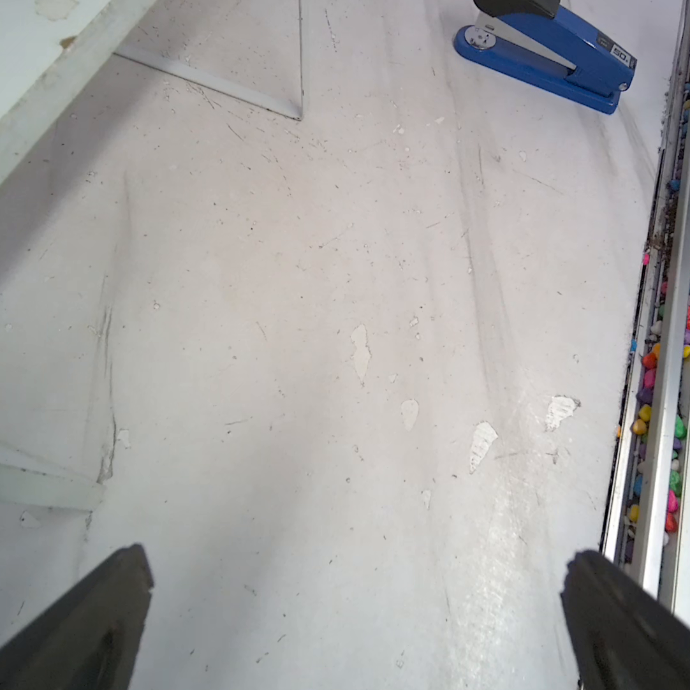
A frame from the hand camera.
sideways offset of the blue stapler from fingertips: 142 mm right
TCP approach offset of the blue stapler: 372 mm
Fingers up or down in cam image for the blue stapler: up
